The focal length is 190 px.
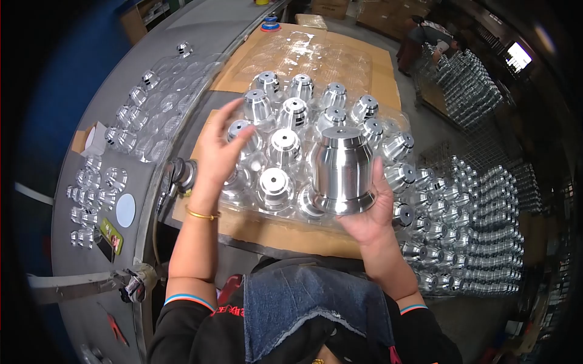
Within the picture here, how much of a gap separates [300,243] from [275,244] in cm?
7.1

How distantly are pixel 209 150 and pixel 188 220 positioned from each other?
0.11 metres

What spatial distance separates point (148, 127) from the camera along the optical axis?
20.11 inches

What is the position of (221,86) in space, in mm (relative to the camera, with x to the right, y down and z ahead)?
(-316, -422, 592)

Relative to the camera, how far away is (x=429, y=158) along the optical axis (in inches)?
57.26

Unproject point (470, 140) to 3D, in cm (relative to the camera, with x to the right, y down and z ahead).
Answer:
(149.6, -48.2, 111.5)

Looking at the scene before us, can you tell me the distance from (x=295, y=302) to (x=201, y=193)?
188 millimetres

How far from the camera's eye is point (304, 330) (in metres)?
0.16

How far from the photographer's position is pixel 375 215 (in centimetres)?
22.8

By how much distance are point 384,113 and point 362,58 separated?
0.43m

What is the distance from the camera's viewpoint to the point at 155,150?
49.8cm

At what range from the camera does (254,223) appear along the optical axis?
0.51 metres

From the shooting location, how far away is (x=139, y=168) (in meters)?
0.49

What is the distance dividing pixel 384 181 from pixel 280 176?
0.752 feet

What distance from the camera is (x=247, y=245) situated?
1.636 ft

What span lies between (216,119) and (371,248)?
27.5cm

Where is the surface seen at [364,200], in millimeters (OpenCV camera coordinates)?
(77, 7, 229)

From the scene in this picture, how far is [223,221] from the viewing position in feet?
1.63
